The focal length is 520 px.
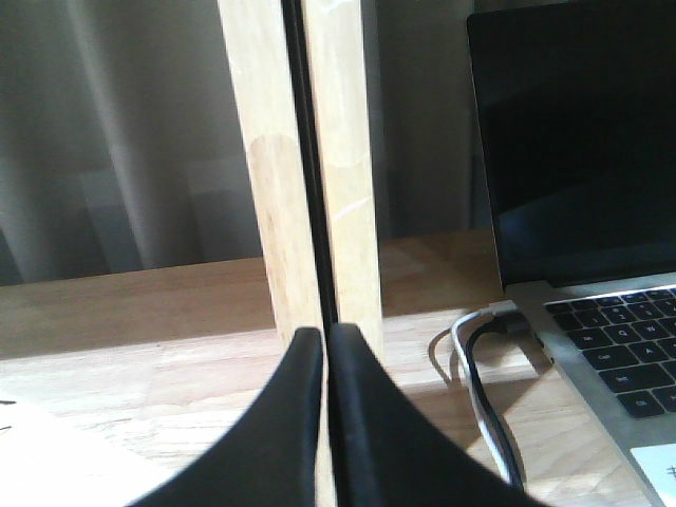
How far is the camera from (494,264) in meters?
0.461

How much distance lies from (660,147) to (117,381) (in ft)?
1.434

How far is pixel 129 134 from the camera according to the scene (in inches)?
21.76

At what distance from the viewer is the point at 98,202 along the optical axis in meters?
0.579

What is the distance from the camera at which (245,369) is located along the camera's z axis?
372 millimetres

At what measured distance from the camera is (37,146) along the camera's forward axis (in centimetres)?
55.2

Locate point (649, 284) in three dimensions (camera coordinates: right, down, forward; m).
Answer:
(0.236, 0.039, 0.386)

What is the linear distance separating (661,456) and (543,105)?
0.835 ft

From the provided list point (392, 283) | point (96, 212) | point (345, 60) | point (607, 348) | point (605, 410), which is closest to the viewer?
point (345, 60)

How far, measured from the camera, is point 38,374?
0.395 metres

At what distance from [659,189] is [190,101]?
43.3 centimetres

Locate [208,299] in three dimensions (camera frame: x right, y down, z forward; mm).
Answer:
(-104, 61, 464)

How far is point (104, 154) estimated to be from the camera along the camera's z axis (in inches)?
22.07

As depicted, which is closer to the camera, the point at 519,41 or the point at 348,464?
the point at 348,464

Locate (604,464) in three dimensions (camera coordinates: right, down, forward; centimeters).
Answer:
(14.1, 11.8, 26.7)

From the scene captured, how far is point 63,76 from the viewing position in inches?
20.81

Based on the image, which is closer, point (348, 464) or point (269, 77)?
point (348, 464)

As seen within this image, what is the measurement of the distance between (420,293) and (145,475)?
241mm

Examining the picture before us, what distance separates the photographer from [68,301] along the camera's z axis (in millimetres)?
490

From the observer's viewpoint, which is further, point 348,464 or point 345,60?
point 345,60

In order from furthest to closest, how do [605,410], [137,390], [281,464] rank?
[137,390] > [605,410] > [281,464]

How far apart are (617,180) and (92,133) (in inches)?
19.44

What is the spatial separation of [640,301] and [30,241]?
0.586m
